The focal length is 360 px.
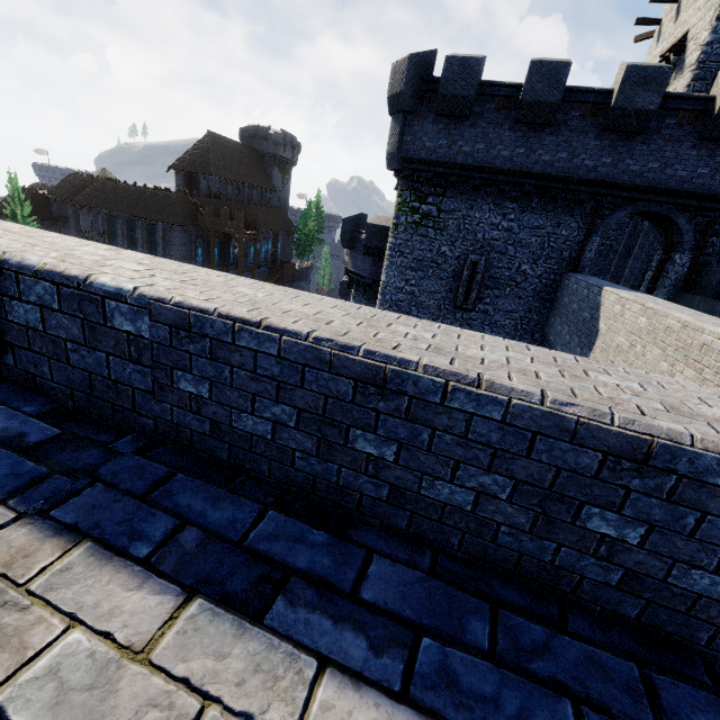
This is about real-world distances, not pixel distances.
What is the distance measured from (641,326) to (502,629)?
7.45m

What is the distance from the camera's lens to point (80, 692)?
3.93 feet

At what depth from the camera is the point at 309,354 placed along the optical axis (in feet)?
6.07

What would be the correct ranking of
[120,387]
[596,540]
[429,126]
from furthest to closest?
[429,126], [120,387], [596,540]

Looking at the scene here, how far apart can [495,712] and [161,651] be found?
126 centimetres

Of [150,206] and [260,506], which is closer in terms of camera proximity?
[260,506]

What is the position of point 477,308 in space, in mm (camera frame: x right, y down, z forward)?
(5398, -2351, 16531)

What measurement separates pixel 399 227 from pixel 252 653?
16954 mm

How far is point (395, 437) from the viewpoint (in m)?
1.83

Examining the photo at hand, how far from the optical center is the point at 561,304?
13.6 metres

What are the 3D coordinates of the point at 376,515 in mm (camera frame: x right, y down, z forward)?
(92, 874, 2020)

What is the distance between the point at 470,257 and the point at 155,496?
15897 mm

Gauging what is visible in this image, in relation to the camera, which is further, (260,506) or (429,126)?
(429,126)

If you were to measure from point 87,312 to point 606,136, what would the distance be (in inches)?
665

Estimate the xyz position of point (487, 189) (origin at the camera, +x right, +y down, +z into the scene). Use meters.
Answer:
(5.32, -7.11, 15.01)

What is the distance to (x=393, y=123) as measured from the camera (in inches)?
599

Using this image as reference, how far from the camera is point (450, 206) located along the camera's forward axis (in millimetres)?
15641

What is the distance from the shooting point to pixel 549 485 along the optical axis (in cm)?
165

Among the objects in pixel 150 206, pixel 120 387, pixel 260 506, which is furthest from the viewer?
pixel 150 206

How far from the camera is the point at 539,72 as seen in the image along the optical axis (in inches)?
496

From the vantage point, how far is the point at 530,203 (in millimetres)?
14664

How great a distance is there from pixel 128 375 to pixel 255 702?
1909 mm

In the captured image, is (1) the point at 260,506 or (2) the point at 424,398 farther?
(1) the point at 260,506
